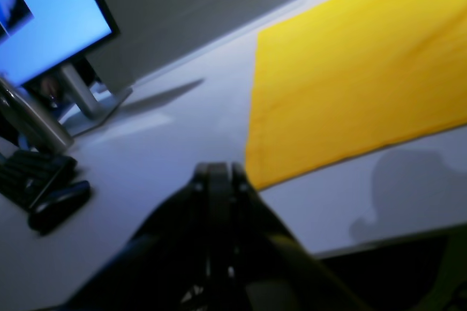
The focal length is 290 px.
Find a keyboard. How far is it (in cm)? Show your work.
Pixel: (36, 172)
Endpoints: (14, 202), (50, 154)
Span in pixels = √((50 - 14)² + (202 - 154)²) = 60 px
Actual span ≈ 12.2 cm
Distance from the camera = focal length · actual span / span in pixels = 290 · 12.2 / 60 = 59.0 cm
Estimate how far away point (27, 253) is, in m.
0.45
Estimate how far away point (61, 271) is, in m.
0.37
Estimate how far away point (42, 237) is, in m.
0.46
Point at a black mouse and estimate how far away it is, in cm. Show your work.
Pixel: (67, 199)
Endpoints: (31, 227), (87, 181)
Span in pixels = √((87 - 31)² + (227 - 181)²) = 72 px
Actual span ≈ 11.0 cm
Distance from the camera = focal length · actual span / span in pixels = 290 · 11.0 / 72 = 44.3 cm
